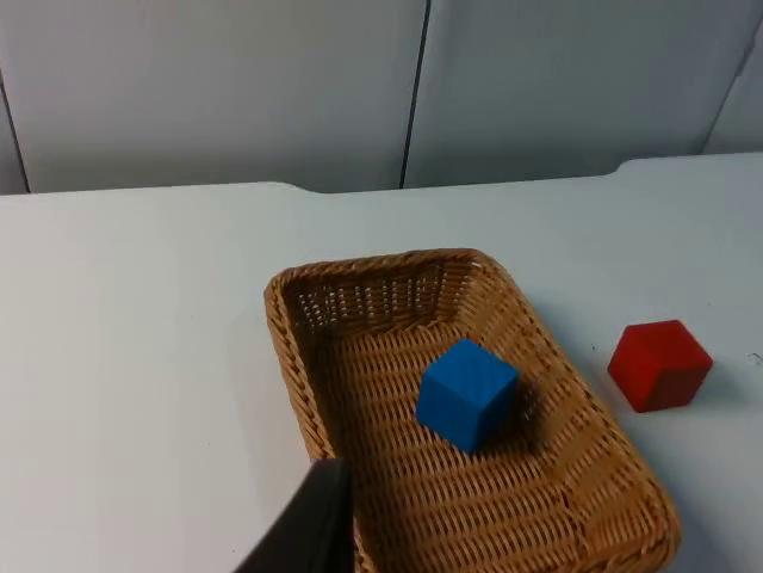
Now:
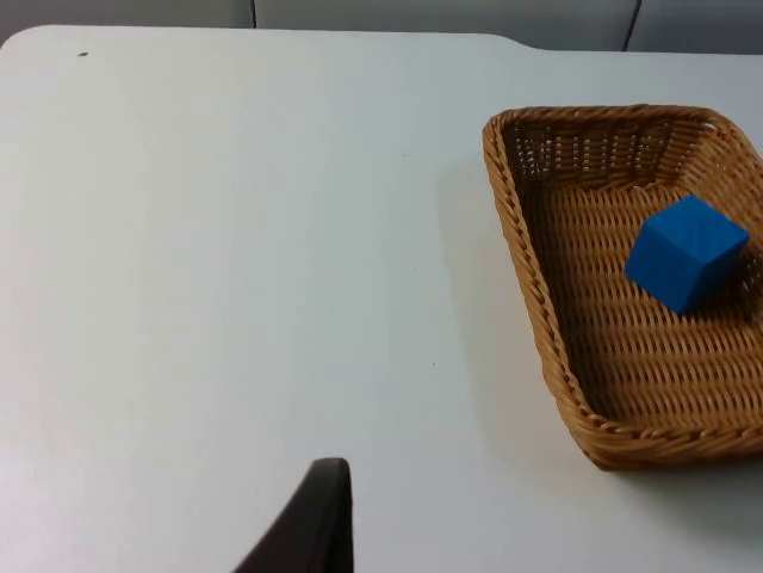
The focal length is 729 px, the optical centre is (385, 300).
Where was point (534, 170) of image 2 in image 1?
[322, 321]
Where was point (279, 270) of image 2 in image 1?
[54, 469]
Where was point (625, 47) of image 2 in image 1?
[402, 182]
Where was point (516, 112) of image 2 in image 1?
[296, 271]
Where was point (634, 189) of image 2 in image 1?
[418, 328]
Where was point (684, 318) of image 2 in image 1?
[475, 456]
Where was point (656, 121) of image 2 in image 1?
[427, 265]
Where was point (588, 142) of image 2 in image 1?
[369, 290]
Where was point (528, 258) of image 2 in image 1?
[316, 427]
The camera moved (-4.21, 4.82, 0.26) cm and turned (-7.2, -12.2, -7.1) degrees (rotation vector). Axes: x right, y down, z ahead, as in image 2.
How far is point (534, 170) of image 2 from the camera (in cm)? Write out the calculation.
Same point in image 1: (322, 321)
Lens distortion: small
Corrected for the turn = (322, 321) rotated by (7.2, 12.2, 7.1) degrees = (481, 231)
Disparity in y = 231 - 170 = 61 px
Pixels from centre = 231 - 300 = -69 px
Depth = (focal length * move down - pixels from centre * move ahead) / disparity = (729 * 4.82 - (-69) * 0.26) / 61 = (3513.78 - (-17.94)) / 61 = 3531.72 / 61 = 57.9 cm
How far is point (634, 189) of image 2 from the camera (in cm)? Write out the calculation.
Same point in image 1: (418, 328)
Lens distortion: small
Corrected for the turn = (418, 328) rotated by (7.2, 12.2, 7.1) degrees = (580, 249)
Disparity in y = 249 - 189 = 60 px
Pixels from centre = 249 - 300 = -51 px
Depth = (focal length * move down - pixels from centre * move ahead) / disparity = (729 * 4.82 - (-51) * 0.26) / 60 = (3513.78 - (-13.26)) / 60 = 3527.04 / 60 = 58.8 cm
